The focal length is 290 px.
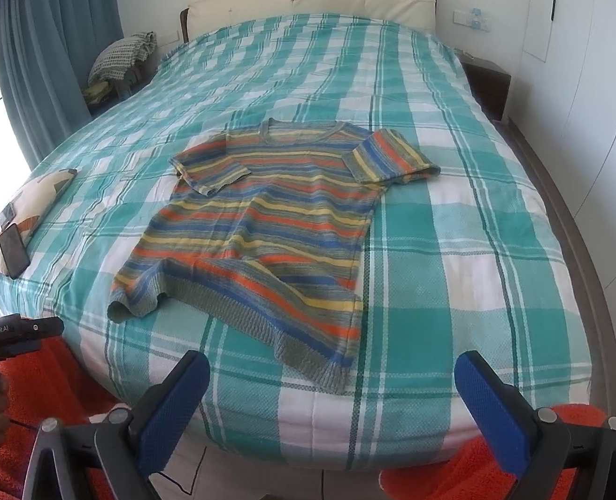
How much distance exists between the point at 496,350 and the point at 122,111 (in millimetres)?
1669

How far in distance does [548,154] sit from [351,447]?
1701mm

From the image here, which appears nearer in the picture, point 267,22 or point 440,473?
point 440,473

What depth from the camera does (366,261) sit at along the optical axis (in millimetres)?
351

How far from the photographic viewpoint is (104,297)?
36.5 cm

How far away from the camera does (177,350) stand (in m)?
0.306

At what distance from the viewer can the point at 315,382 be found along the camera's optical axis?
272mm

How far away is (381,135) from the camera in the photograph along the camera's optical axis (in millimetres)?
475

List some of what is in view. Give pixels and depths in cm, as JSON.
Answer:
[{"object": "teal-and-white checked bedspread", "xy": [444, 276], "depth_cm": 32.4}]

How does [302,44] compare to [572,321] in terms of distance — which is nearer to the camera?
[572,321]

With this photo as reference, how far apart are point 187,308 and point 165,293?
4.5 cm

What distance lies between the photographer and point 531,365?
0.234 meters

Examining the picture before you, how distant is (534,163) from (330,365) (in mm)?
1744

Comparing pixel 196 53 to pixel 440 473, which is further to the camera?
pixel 196 53

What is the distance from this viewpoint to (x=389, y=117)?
58.9 cm

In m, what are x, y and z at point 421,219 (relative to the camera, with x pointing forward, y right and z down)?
(0.386, 0.160, -0.044)

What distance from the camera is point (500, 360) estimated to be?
0.809 feet

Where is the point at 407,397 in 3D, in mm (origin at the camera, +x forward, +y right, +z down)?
(249, 98, 146)
